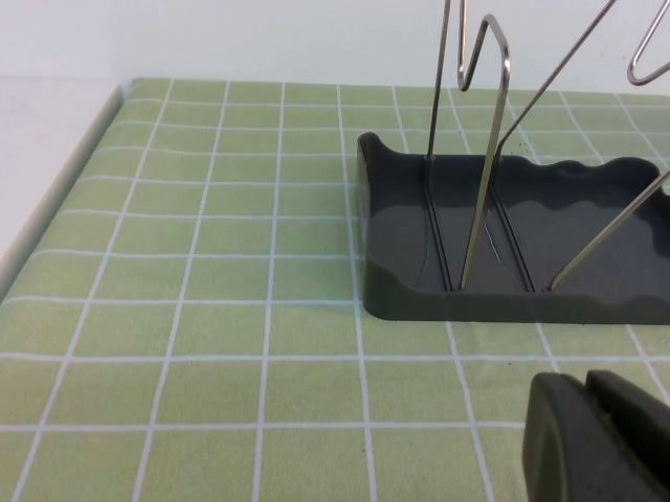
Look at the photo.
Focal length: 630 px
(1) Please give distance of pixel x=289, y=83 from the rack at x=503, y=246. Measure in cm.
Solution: ~27.5 centimetres
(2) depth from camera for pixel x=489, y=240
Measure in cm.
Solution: Pixel x=489, y=240 sits about 40.8 centimetres away.
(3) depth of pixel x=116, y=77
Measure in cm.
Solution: Its depth is about 57.5 centimetres.
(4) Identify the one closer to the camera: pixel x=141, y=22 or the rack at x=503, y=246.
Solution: The rack at x=503, y=246 is nearer the lens.
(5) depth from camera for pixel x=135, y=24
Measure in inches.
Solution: Roughly 21.4 inches from the viewpoint.
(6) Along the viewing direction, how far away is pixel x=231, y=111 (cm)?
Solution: 53.1 centimetres or so.
